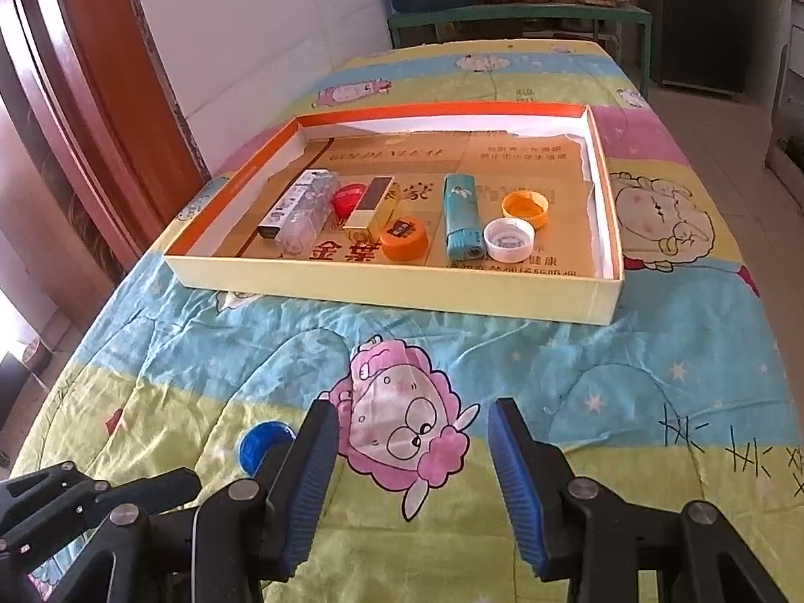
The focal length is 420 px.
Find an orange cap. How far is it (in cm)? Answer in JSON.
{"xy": [404, 240], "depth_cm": 25.3}
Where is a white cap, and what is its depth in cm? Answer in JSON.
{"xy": [509, 236], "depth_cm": 24.9}
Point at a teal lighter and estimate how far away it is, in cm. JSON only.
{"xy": [460, 190], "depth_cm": 27.7}
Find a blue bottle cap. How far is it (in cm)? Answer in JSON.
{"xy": [269, 428], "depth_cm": 18.0}
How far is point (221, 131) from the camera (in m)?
0.441
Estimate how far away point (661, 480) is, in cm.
14.3
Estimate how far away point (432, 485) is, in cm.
16.3
